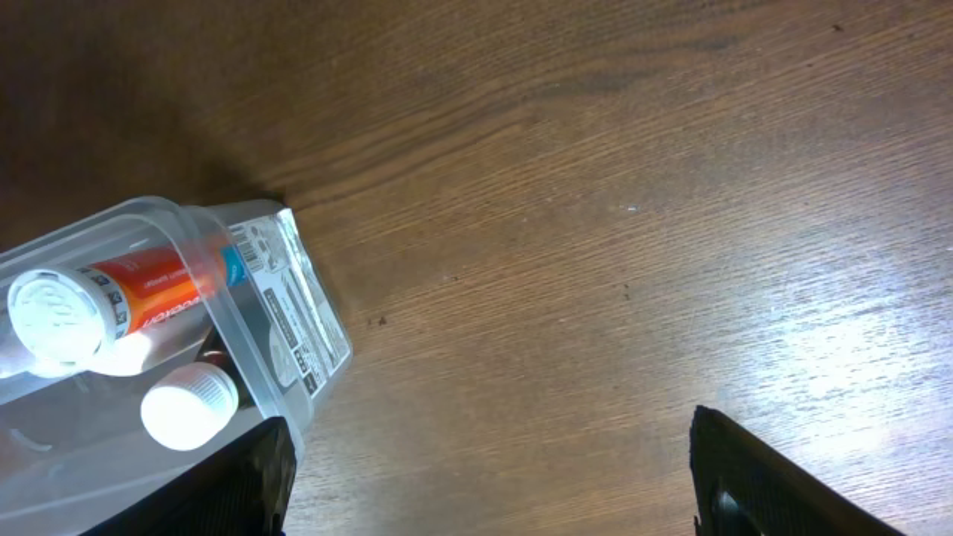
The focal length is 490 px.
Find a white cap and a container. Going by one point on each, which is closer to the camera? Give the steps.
White cap: pixel (189, 402), depth ~ 18.3 cm
Container: pixel (84, 462), depth ~ 35.8 cm
Comparison: 18.3 < 35.8
Answer: white cap
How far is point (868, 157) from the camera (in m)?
0.229
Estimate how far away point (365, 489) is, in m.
0.326
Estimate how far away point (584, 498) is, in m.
0.302
